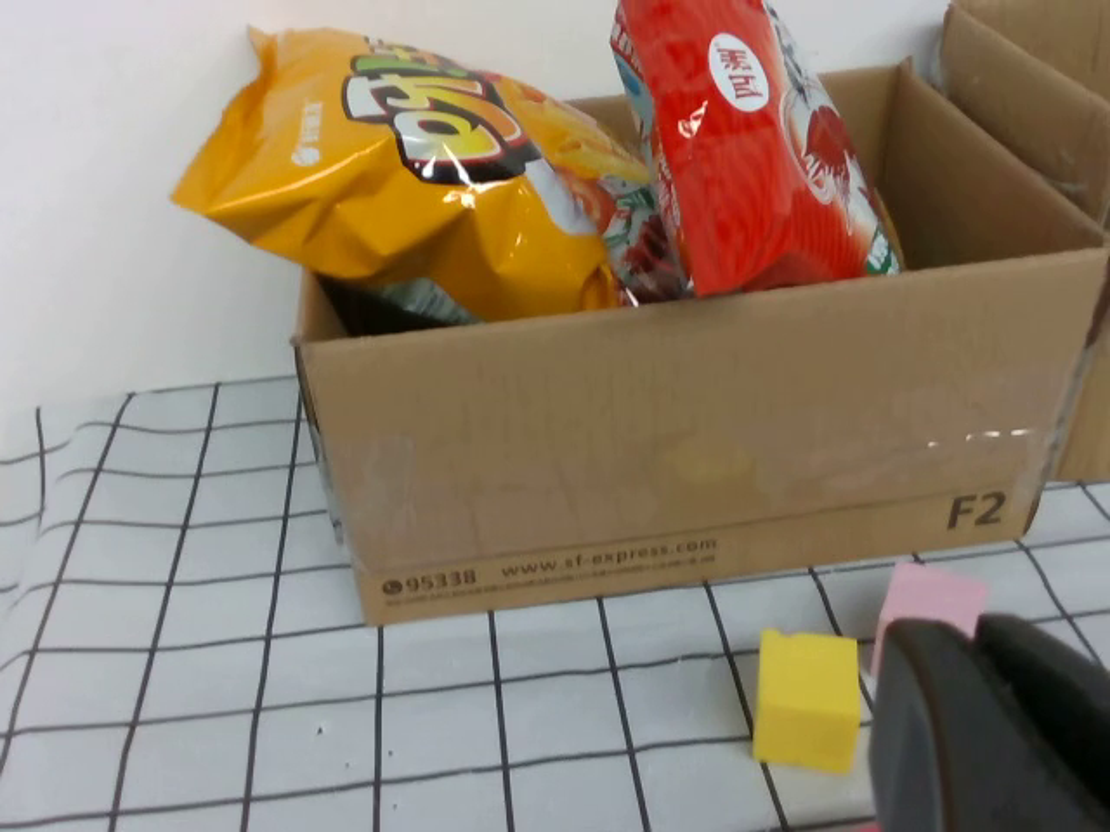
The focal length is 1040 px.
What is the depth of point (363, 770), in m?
0.421
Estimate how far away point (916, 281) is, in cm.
39.7
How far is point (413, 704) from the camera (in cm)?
44.6
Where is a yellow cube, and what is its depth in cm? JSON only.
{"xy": [807, 701], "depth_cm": 39.4}
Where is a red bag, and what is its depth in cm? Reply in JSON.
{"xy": [769, 207], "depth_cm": 37.4}
